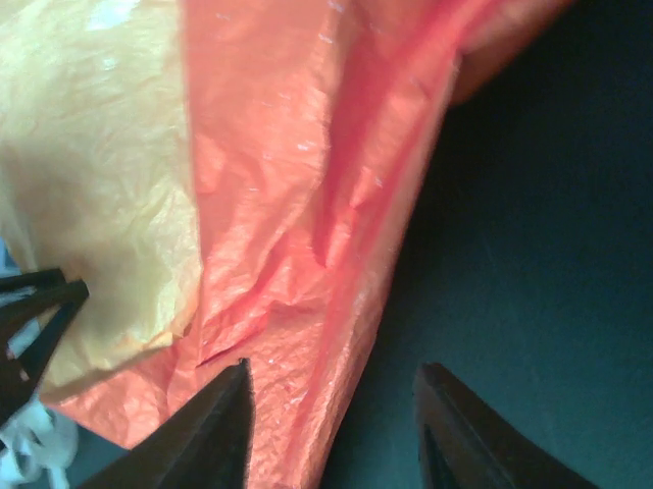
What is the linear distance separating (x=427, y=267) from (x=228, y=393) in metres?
0.13

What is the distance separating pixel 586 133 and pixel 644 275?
0.183 feet

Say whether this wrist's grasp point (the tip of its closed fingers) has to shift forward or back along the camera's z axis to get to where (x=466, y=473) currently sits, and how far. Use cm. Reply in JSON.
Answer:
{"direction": "back", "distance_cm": 3.2}

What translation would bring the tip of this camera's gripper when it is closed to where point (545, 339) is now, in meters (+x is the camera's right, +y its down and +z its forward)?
(0.083, 0.003, 0.057)

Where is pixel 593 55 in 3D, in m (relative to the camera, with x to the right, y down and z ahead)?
(0.103, -0.073, 0.151)

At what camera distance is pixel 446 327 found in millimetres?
177

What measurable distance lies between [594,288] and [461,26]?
10.4cm

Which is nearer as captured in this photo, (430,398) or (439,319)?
(430,398)

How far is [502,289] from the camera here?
0.16 metres

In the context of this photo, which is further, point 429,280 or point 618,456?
point 429,280

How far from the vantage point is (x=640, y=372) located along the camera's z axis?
13.4cm

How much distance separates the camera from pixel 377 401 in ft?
0.65

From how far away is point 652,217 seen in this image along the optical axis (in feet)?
0.45

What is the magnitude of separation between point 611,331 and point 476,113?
103mm

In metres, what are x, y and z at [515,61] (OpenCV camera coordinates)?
(0.083, -0.079, 0.169)

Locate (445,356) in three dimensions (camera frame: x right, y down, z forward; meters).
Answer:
(0.054, 0.049, 0.177)

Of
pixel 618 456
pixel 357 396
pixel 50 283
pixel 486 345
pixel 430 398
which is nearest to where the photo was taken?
pixel 430 398

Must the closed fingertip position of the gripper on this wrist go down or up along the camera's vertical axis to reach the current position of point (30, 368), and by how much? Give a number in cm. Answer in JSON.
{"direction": "down", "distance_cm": 3.9}

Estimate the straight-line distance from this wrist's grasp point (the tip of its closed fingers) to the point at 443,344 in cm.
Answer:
9.7

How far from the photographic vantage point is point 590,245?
0.479ft

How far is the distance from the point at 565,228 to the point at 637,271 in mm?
27

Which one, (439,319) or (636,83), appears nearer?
(636,83)

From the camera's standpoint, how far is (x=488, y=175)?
0.564ft

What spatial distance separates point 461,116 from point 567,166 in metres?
0.05

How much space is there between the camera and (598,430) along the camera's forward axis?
0.457 feet

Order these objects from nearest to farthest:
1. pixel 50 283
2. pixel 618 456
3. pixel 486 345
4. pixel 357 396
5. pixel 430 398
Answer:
pixel 430 398, pixel 618 456, pixel 486 345, pixel 357 396, pixel 50 283

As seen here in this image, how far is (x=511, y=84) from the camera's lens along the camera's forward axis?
16.9cm
